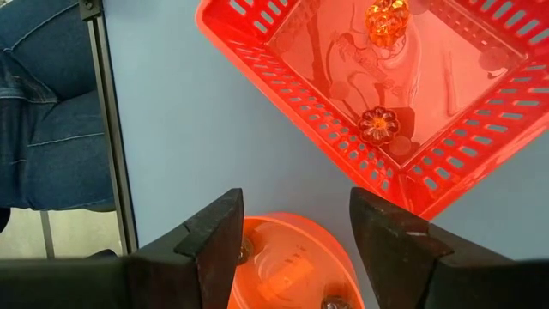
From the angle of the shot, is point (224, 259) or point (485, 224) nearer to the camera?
point (224, 259)

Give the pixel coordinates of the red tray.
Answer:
(377,86)

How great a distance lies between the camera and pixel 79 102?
0.487 meters

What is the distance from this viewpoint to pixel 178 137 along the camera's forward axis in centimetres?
23.3

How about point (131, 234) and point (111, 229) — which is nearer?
point (131, 234)

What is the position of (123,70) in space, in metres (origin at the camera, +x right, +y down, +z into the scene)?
(-0.133, -0.075, 0.250)

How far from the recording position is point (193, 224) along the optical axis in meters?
0.073

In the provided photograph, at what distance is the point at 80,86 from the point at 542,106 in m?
0.638

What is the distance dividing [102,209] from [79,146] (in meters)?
0.195

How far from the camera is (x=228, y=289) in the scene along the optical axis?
0.083 meters

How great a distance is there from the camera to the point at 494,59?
0.148m

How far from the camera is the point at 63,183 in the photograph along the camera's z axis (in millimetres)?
481

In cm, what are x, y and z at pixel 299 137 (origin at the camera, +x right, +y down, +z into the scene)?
(2.0, -1.1, 19.4)

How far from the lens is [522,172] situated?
148mm

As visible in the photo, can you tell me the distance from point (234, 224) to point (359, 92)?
0.126m

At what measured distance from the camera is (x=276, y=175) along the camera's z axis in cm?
20.2

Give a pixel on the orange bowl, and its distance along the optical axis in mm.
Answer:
(287, 263), 202 mm

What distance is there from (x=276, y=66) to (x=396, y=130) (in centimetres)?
8.3

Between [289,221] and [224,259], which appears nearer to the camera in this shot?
[224,259]
